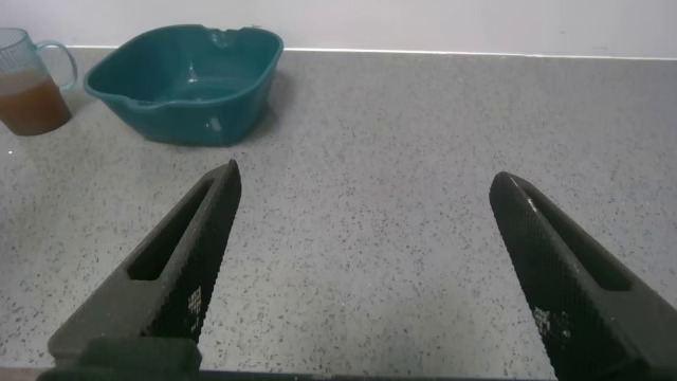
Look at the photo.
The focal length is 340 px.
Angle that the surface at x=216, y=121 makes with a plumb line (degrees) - 20 degrees
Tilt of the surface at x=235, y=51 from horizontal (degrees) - 73 degrees
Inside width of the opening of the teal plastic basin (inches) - 8.4 in
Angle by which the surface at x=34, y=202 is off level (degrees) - 0 degrees
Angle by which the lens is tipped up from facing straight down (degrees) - 45 degrees
